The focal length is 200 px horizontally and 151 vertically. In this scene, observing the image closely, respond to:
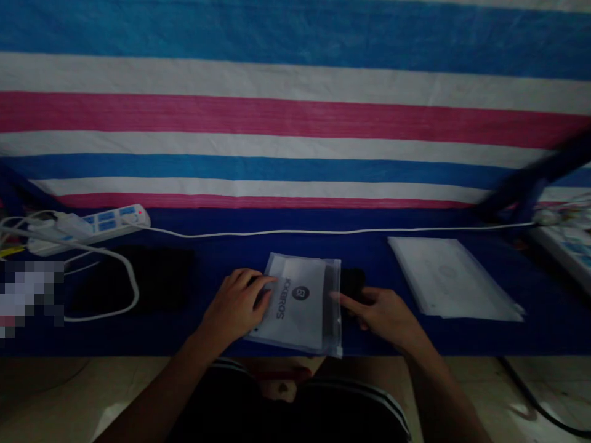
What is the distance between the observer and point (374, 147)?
1.419 ft

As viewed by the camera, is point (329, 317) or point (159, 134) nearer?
point (329, 317)

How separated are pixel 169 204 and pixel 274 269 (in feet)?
1.19

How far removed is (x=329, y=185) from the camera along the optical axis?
0.52 metres

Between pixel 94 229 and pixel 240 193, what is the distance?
34.5 centimetres

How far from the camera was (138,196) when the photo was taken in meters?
0.45

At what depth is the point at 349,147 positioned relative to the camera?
429 millimetres

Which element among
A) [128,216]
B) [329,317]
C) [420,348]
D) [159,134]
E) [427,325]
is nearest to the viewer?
[420,348]

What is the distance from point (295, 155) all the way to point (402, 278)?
393 mm

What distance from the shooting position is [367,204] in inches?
22.48

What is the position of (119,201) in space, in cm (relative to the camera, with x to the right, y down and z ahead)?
(-46.2, -7.2, 45.2)

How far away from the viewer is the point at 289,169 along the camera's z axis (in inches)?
18.31

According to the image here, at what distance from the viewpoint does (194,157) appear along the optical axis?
0.40 meters

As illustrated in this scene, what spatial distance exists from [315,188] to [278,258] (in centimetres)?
25.5

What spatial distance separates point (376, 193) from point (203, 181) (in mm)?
441

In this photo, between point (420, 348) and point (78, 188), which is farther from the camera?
point (78, 188)

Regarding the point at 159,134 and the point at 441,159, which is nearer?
the point at 159,134

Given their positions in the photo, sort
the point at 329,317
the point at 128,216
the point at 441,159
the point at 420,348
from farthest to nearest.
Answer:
the point at 441,159
the point at 128,216
the point at 329,317
the point at 420,348

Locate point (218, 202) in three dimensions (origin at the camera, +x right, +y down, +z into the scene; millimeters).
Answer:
(-206, -69, 503)

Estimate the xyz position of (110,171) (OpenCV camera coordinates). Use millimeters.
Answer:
(-421, -155, 390)

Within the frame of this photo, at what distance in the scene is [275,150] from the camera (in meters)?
0.41

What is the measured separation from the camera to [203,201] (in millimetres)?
495

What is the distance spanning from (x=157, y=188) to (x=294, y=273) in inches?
16.71
